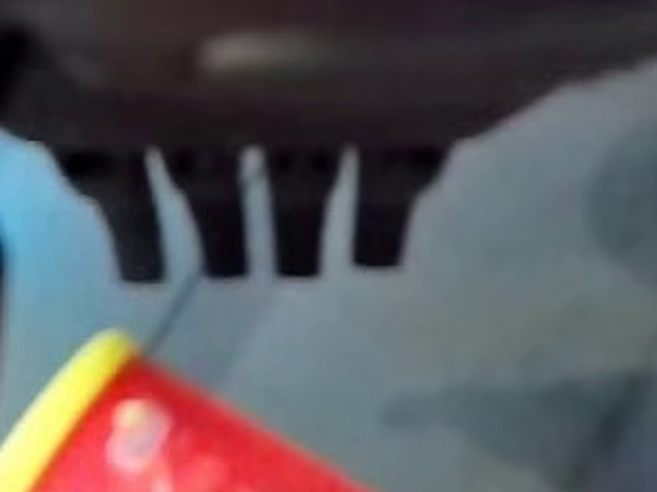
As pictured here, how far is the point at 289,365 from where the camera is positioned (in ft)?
1.078

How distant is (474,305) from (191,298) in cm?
13.9

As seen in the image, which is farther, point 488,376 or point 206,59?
point 488,376

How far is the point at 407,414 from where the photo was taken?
1.070 ft

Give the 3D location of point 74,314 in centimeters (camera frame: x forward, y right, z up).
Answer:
(33.1, -12.8, -3.4)

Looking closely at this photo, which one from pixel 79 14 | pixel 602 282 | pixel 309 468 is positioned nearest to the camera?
pixel 79 14

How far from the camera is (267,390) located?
32.9 cm

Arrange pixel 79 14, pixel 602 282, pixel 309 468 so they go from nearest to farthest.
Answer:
1. pixel 79 14
2. pixel 309 468
3. pixel 602 282

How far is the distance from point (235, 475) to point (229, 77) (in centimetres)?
9.3

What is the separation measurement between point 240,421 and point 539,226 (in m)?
0.224

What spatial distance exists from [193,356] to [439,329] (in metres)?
0.122

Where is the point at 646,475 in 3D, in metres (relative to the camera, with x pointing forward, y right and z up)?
(0.318, 0.147, -0.107)

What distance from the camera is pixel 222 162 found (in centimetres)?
10.8

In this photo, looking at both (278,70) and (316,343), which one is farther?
(316,343)

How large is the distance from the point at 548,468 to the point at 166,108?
30.5cm

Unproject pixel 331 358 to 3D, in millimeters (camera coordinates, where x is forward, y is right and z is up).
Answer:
(328, 1, -56)

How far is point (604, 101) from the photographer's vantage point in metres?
0.329

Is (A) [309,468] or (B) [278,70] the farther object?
(A) [309,468]

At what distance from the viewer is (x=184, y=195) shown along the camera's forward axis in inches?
4.81

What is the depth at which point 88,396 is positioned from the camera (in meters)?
0.129

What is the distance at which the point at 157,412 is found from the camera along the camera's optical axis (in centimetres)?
13.2

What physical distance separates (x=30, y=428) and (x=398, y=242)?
8.2cm

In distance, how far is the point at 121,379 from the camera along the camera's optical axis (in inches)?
5.25
